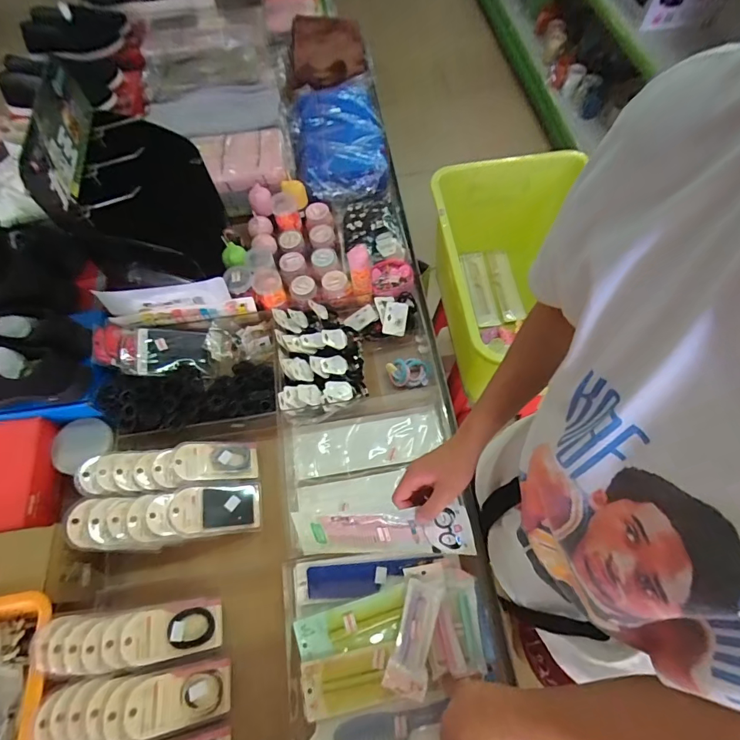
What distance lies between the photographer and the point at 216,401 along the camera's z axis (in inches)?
29.92

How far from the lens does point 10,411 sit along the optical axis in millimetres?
735

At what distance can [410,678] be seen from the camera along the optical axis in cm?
59.1

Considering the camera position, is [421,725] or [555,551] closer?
[555,551]

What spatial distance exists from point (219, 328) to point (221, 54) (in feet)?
2.814

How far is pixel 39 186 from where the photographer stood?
0.615 m

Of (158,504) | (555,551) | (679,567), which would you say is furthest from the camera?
(158,504)

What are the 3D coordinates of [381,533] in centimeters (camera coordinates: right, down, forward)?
(1.6, 22.8, 58.3)

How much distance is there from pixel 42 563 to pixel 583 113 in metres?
2.902

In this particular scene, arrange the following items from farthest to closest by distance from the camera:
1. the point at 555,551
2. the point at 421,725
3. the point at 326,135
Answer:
the point at 326,135, the point at 421,725, the point at 555,551

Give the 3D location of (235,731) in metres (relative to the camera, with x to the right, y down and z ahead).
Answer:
(-0.191, 0.514, 0.595)

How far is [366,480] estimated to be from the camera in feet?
2.457

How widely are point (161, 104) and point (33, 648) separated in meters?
1.231

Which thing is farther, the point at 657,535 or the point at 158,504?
the point at 158,504

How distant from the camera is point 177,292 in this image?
2.590 ft

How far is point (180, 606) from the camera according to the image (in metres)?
0.631

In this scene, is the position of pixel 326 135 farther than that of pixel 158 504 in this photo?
Yes

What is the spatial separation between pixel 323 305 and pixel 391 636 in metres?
0.616

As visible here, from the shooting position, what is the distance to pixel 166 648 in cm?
59.2

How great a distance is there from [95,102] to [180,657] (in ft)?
4.670

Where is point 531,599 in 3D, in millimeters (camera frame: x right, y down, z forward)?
(205, 291, 532)

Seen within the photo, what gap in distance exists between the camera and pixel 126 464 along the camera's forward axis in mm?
699

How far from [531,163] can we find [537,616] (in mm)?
1047
